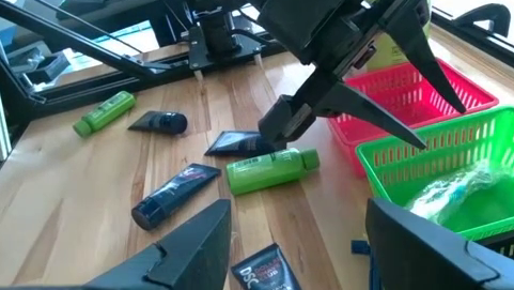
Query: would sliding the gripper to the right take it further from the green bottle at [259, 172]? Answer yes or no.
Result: yes
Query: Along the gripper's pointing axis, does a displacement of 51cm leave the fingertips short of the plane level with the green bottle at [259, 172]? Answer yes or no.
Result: no
